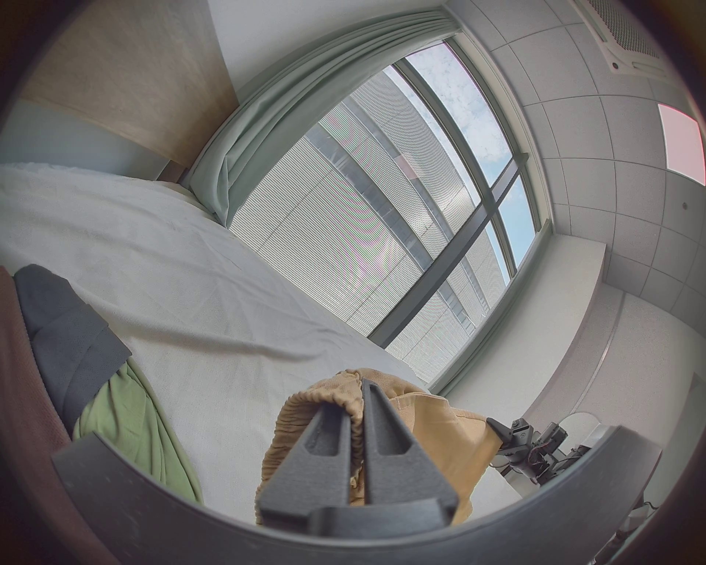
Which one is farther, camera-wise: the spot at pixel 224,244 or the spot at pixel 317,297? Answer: The spot at pixel 317,297
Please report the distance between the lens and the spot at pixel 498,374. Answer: Around 1.50 metres
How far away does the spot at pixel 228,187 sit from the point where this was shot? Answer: Around 0.70 metres
